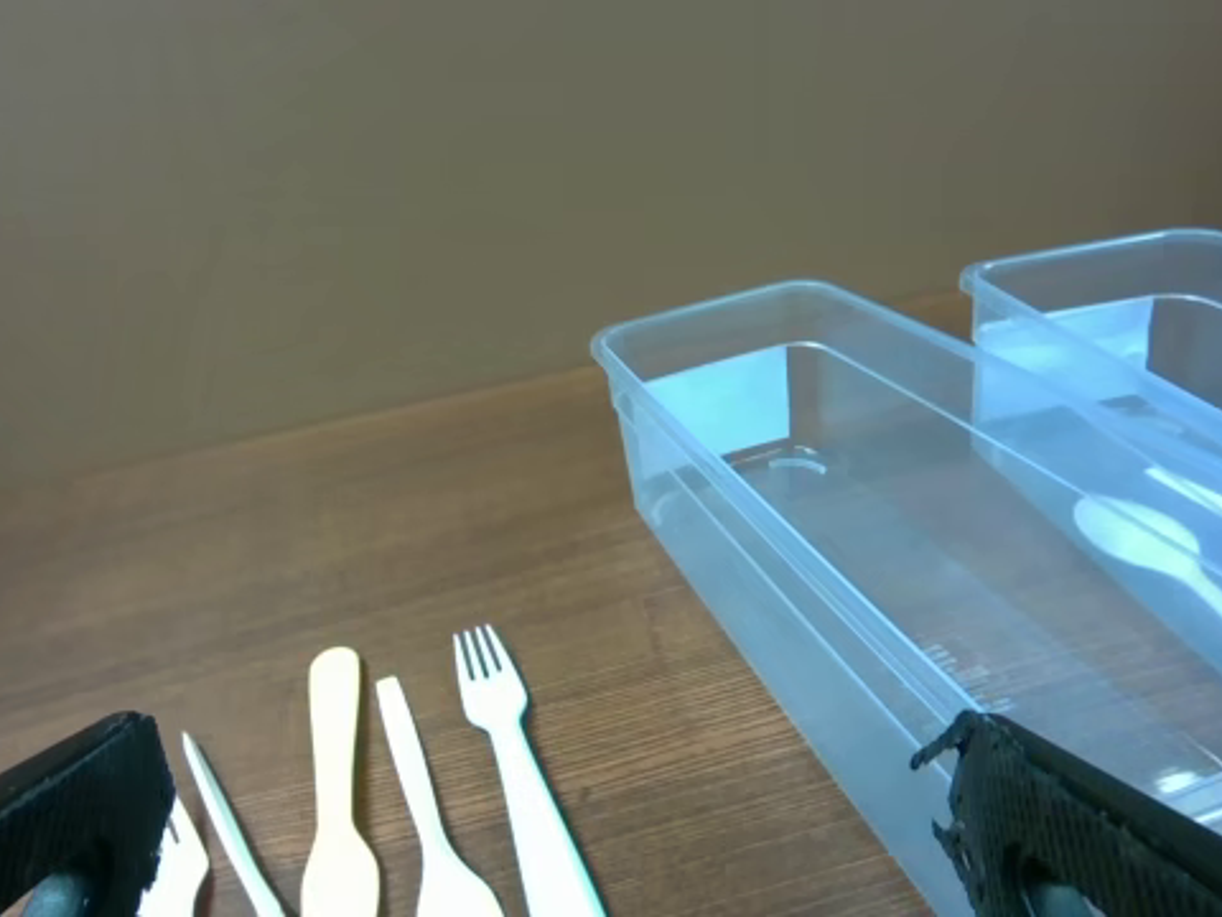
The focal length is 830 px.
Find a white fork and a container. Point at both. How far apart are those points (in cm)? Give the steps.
White fork: at (487, 678), depth ~ 35.9 cm
Container: at (945, 556), depth ~ 38.1 cm
Gap in the image plane ~ 21.6 cm
Depth gap = 38.1 - 35.9 = 2.2 cm
Straight-line distance = sqrt(gap in the image plane**2 + depth gap**2) = sqrt(21.6**2 + 2.2**2) = 21.7 cm
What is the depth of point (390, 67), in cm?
50.9
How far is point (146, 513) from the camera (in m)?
0.546
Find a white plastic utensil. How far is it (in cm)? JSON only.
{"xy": [339, 874], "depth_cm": 28.4}
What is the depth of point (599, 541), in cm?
43.6
